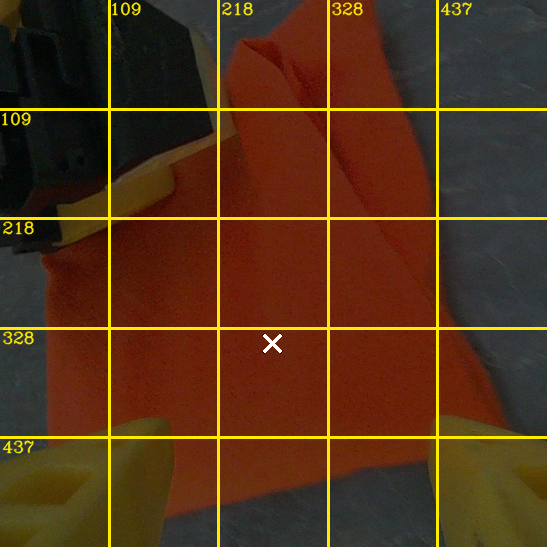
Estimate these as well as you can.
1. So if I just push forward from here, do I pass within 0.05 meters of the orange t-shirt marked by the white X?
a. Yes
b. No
a. Yes
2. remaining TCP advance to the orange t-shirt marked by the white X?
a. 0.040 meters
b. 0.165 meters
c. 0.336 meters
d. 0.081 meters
d. 0.081 meters
